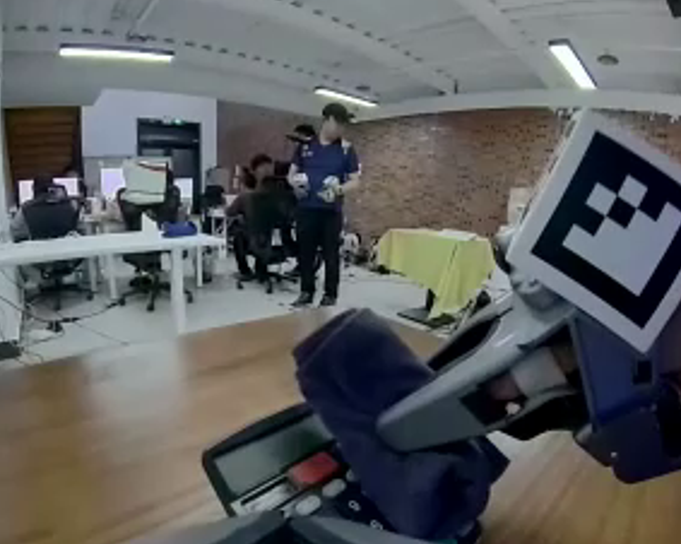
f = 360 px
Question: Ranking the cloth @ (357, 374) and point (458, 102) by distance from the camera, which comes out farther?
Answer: point (458, 102)

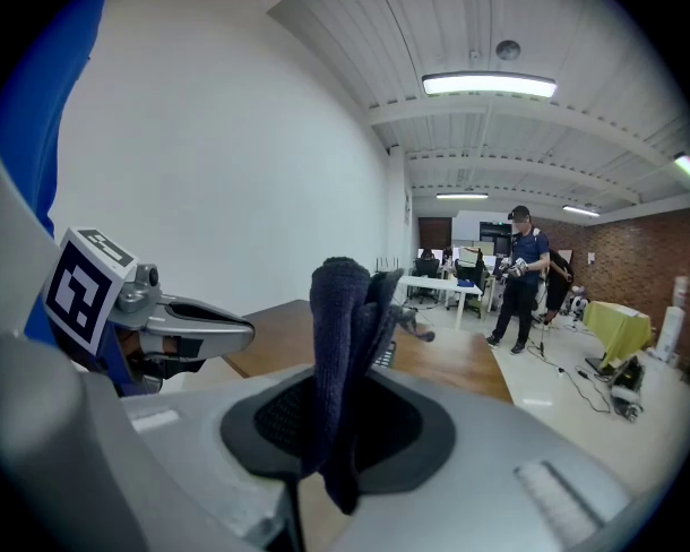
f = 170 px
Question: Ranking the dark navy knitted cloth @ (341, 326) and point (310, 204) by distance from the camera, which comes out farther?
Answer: point (310, 204)

